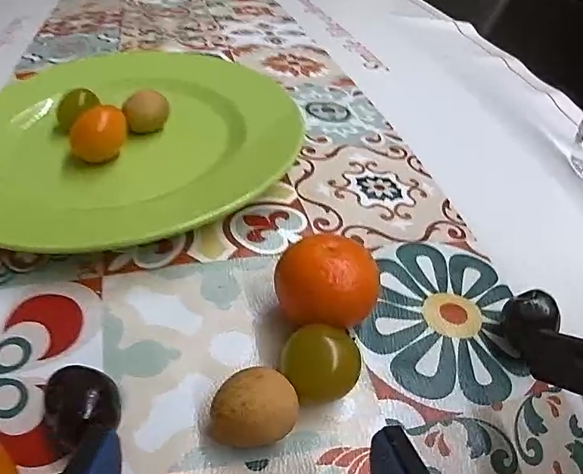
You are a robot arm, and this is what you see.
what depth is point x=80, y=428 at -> Roughly 12.2cm
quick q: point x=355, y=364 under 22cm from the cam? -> Yes
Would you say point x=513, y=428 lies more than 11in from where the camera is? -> No
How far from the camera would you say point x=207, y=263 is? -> Roughly 20.3cm
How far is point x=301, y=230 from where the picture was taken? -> Roughly 22.6cm
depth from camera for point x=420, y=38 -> Roughly 52.7cm
